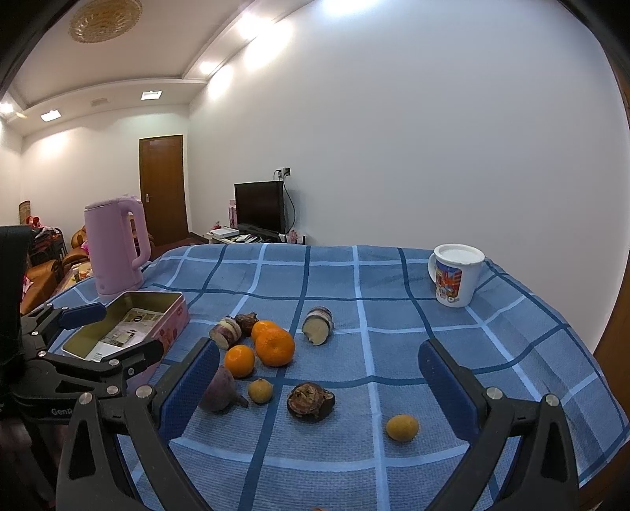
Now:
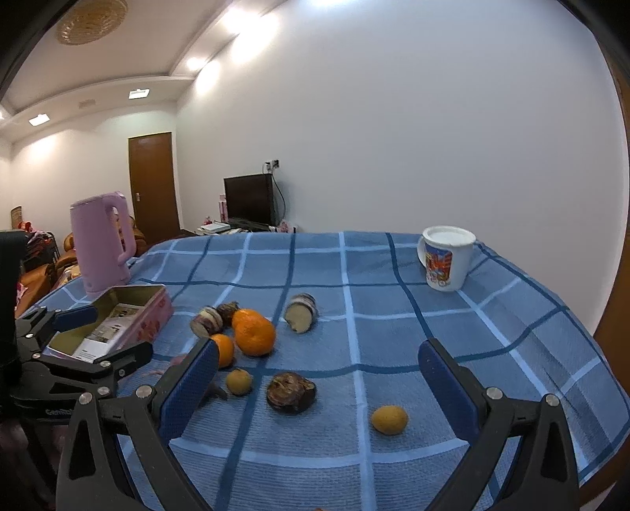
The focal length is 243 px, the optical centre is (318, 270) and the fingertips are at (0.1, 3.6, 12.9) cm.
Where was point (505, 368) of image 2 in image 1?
[508, 382]
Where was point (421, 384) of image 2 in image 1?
[429, 395]
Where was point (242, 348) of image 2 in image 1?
[262, 359]
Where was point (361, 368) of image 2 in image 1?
[375, 380]
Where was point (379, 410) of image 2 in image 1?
[393, 419]
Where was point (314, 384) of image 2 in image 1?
[332, 394]
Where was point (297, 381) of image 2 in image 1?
[317, 392]
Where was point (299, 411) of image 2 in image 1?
[319, 419]
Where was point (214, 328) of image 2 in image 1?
[233, 338]
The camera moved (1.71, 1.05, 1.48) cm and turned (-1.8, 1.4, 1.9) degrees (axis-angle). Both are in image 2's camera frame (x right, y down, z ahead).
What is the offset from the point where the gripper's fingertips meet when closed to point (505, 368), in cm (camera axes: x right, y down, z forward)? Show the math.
In image 1: (508, 382)
Lens distortion: too large to triangulate
Estimated depth: about 20.5 cm
Right of the camera: about 22.2 cm
Down from the camera: about 11.6 cm
Offset = (right, down, depth) - fingertips = (22.2, 11.6, 20.5) - (0.1, 3.6, 12.9) = (22.1, 8.0, 7.6) cm
Is that point where the fingertips would close? no
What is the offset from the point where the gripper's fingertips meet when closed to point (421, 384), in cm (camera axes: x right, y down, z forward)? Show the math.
In image 1: (429, 395)
Lens distortion: too large to triangulate
Estimated depth: about 21.6 cm
Right of the camera: about 10.7 cm
Down from the camera: about 11.8 cm
Offset = (right, down, depth) - fingertips = (10.7, 11.8, 21.6) - (0.1, 3.6, 12.9) = (10.6, 8.2, 8.7) cm
Is that point where the fingertips would close? no
